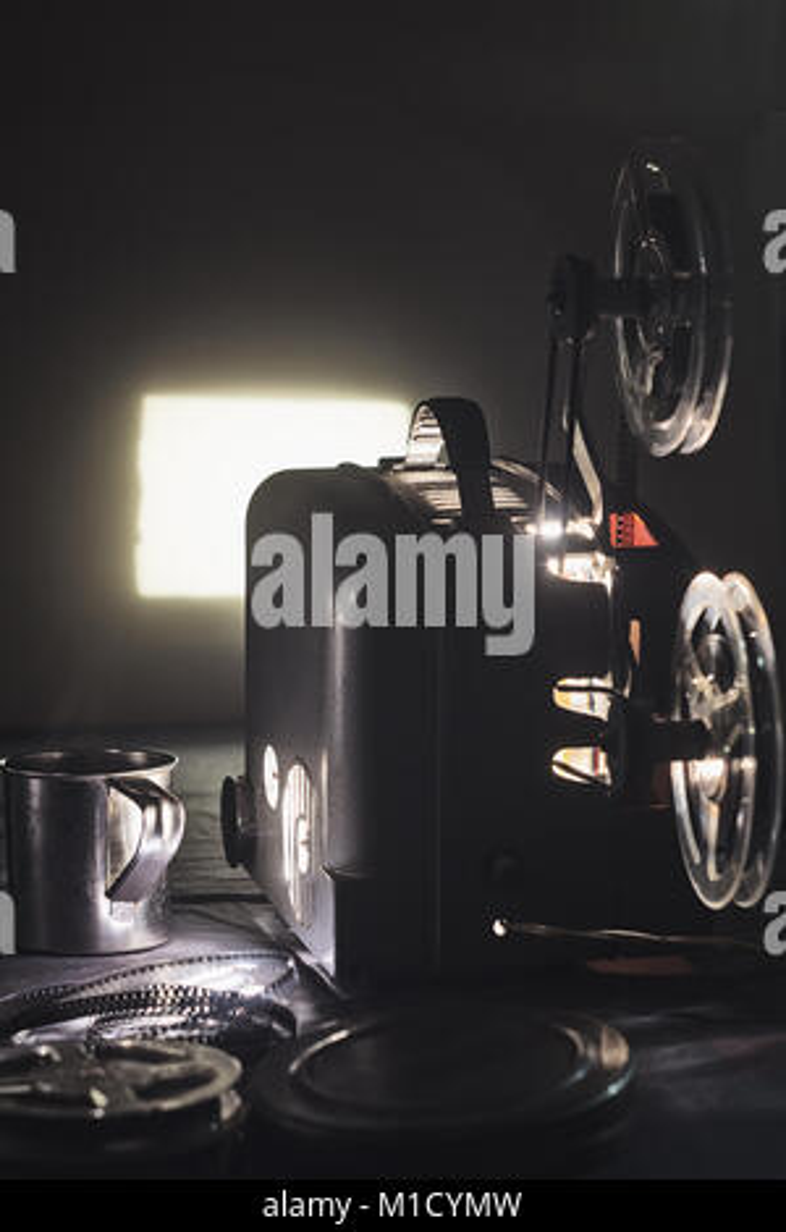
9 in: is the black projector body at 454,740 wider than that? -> No
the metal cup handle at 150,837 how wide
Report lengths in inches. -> 0.7 in
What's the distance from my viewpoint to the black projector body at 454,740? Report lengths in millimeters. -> 949 mm
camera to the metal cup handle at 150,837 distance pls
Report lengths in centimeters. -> 93.2 cm
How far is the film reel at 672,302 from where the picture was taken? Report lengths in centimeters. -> 89.3 cm
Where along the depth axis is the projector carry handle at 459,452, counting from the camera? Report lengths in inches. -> 39.0 in
